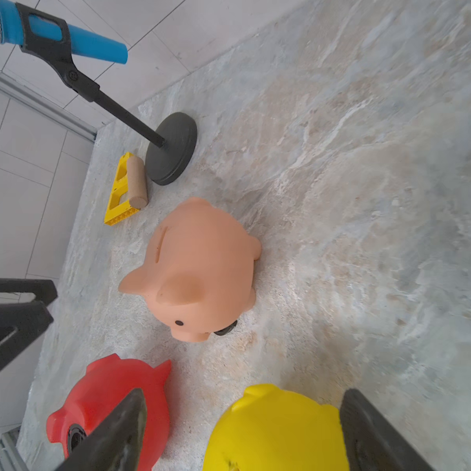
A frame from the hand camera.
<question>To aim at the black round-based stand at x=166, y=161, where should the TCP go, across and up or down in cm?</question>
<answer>12.6 cm to the left / 1.6 cm up</answer>
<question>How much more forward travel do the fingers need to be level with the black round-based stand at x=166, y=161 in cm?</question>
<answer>37.7 cm</answer>
